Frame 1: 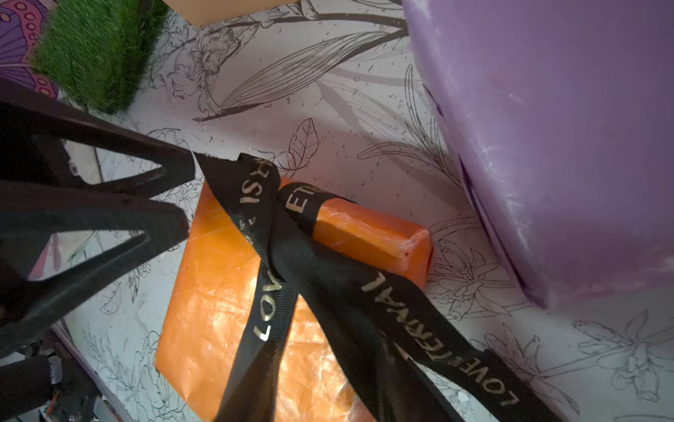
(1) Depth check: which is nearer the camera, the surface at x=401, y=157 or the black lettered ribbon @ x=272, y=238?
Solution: the black lettered ribbon @ x=272, y=238
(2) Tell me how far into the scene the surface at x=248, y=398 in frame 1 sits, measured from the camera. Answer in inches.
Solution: ~2.7 inches
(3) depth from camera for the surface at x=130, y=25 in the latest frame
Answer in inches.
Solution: ~11.9 inches
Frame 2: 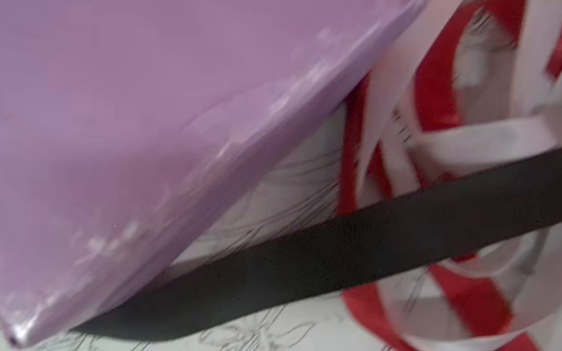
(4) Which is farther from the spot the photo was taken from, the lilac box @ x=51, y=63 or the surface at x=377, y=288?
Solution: the surface at x=377, y=288
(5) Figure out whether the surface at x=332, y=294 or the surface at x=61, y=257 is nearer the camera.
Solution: the surface at x=61, y=257
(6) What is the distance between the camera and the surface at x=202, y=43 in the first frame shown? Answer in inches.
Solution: ~11.2 inches
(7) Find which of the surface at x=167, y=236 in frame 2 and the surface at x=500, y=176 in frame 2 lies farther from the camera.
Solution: the surface at x=500, y=176 in frame 2
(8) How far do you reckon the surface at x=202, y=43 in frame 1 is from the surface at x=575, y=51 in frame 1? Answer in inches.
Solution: ~13.1 inches
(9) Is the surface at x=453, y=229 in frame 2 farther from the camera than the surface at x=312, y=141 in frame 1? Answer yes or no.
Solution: no
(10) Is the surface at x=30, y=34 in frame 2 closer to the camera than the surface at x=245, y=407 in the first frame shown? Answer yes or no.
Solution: no
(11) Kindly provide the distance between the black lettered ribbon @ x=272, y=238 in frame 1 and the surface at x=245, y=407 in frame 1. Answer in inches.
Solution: ~2.4 inches
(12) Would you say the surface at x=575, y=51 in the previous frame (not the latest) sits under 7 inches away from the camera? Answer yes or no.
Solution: yes
